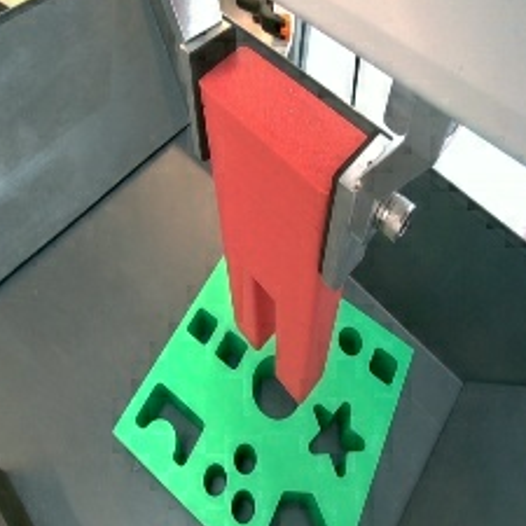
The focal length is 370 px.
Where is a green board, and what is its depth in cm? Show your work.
Position in the image: (211, 421)
Endpoints: (143, 382), (378, 460)
Size in the image = √((378 - 143)² + (460 - 382)²) = 248 px
Real size ≈ 24.2 cm
Distance = focal length × real size / size in the image = 370 × 24.2 / 248 = 36.1 cm
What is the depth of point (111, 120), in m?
0.544
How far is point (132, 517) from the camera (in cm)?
36.9
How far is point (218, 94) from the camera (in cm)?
13.0
